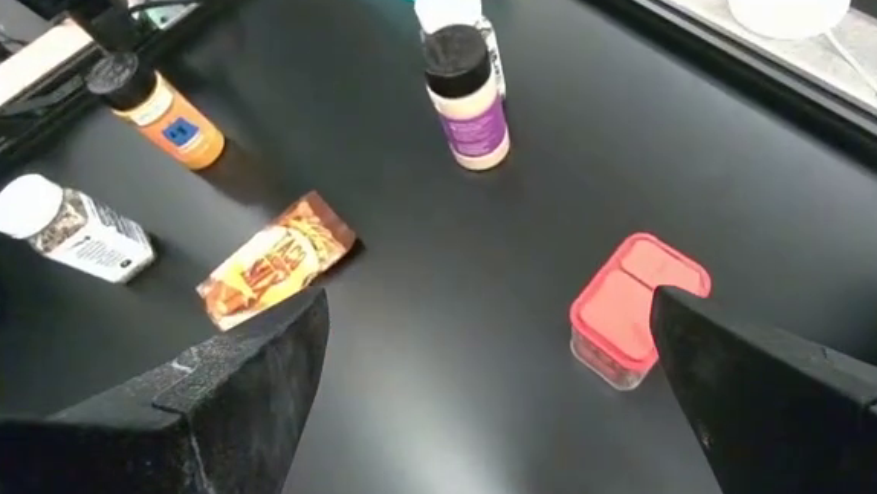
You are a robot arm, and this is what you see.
Tool tip moves 66 millimetres along its heading. Still short of the red spice box at (614, 347) afterwards? Answer yes or no.
yes
How far off is the white-capped bottle at (45, 213) from the hand's fingertips, in mm? Roughly is fine.
387 millimetres
How far must the end effector travel sideways and vertically to aim directly at the red spice box at (614, 347), in mm? Roughly is fine.
right 71 millimetres and down 91 millimetres
